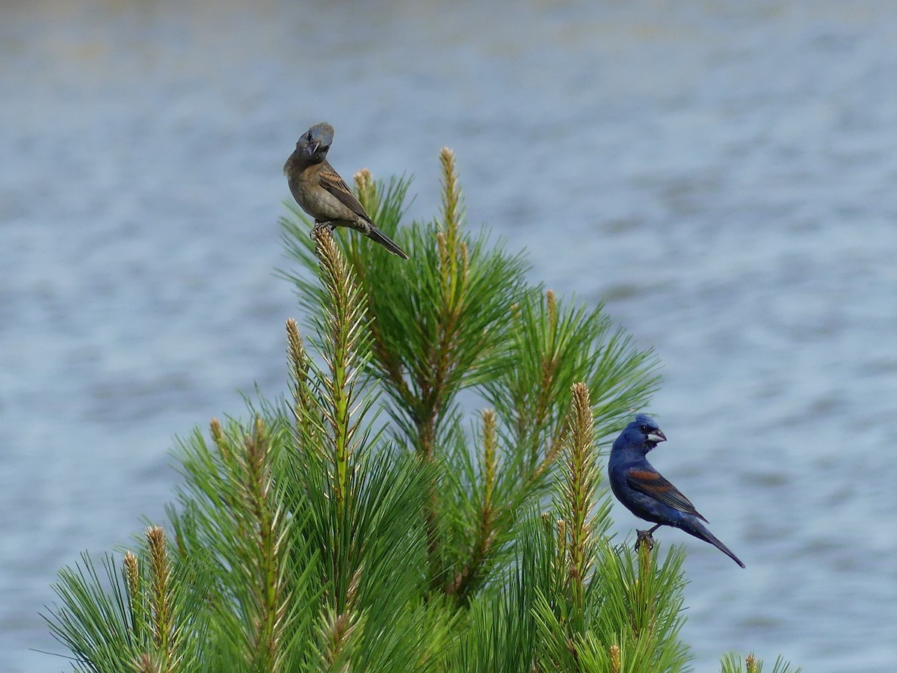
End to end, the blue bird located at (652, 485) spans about 0.4 ft.
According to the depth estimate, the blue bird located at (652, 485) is 4.1 ft from the camera.
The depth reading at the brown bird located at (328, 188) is 4.9 ft.
